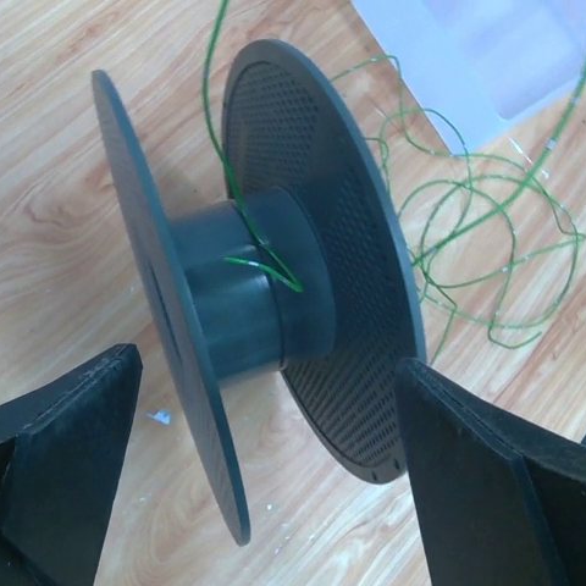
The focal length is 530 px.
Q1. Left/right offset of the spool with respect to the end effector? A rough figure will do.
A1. Right by 26mm.

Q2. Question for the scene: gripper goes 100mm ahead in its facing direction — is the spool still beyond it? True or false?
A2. False.

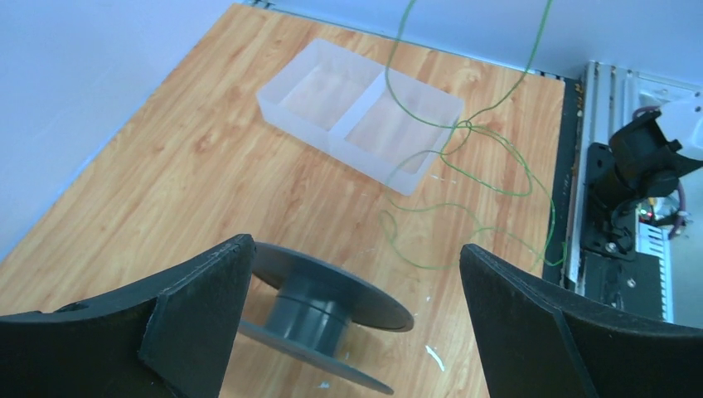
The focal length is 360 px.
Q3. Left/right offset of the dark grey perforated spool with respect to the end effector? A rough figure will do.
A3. Left by 30mm.

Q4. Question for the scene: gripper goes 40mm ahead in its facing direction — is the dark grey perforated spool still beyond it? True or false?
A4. True.

